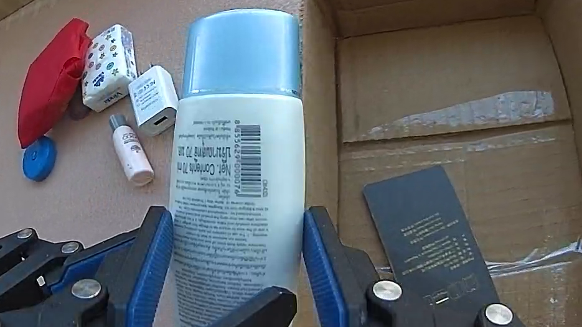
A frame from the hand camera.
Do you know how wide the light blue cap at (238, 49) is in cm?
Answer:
3.8
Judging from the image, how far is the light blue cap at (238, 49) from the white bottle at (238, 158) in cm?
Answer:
3.4
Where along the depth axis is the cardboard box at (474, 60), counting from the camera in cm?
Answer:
20.9
